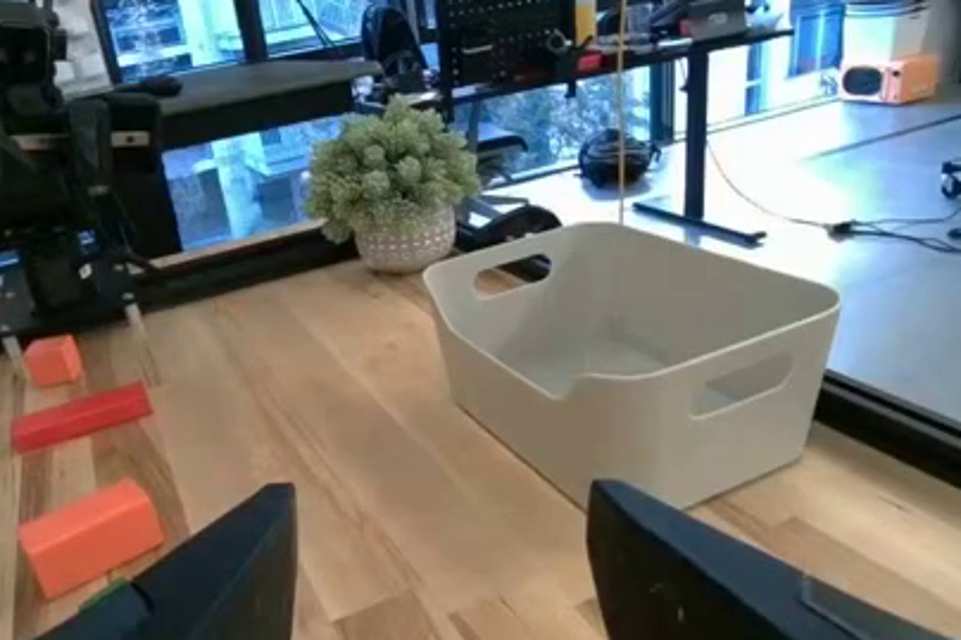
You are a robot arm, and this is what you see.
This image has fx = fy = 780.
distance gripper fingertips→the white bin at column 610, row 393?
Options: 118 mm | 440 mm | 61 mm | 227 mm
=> 227 mm
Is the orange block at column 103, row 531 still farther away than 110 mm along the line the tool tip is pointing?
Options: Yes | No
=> Yes
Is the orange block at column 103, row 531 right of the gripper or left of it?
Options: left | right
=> left
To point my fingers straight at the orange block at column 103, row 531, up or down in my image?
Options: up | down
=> down
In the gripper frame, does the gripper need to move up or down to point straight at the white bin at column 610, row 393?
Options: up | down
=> down
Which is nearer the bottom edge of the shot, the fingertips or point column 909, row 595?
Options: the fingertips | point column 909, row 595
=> point column 909, row 595
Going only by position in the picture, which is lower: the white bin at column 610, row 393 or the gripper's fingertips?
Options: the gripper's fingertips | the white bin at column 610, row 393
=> the gripper's fingertips
